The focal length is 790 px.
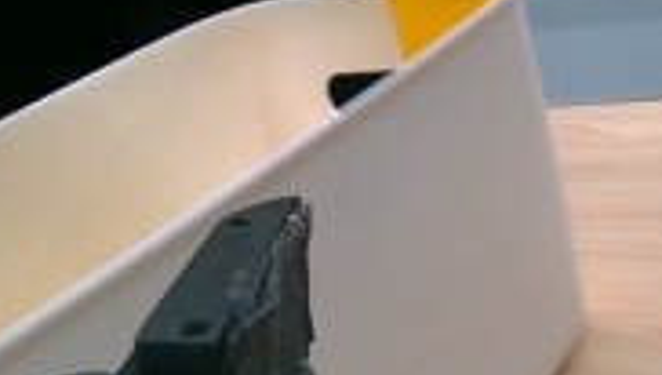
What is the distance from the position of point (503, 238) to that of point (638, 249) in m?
0.128

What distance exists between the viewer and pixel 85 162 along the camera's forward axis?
0.338 m

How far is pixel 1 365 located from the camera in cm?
14.8

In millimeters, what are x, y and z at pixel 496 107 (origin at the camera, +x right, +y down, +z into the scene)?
(51, -24, 238)

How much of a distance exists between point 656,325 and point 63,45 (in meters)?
1.273

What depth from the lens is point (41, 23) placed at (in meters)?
1.371

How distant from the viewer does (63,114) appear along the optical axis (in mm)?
333

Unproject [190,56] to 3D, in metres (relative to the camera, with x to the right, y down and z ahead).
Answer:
(-0.061, -0.058, 0.366)

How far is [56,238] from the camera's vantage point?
0.329m

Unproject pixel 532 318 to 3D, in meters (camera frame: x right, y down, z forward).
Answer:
(0.071, 0.046, 0.269)

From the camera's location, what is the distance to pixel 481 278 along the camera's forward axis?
0.245 meters

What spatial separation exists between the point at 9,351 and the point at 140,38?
1.409 m

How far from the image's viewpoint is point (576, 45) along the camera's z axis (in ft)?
5.714

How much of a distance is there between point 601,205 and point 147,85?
22.5 cm

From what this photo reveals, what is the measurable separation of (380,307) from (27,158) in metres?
0.175

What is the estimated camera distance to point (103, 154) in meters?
0.342

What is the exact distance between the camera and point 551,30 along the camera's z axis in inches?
69.42

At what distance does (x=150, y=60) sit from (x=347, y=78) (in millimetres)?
84
